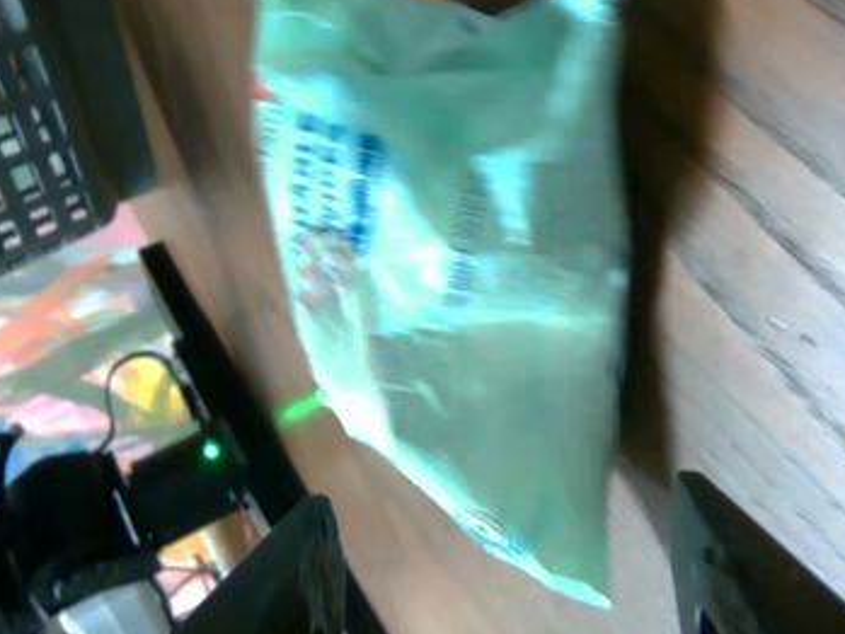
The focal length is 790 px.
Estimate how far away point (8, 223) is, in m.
0.470
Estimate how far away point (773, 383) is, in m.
0.114
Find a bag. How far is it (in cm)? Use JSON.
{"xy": [434, 107], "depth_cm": 11.2}
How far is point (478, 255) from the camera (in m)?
0.113
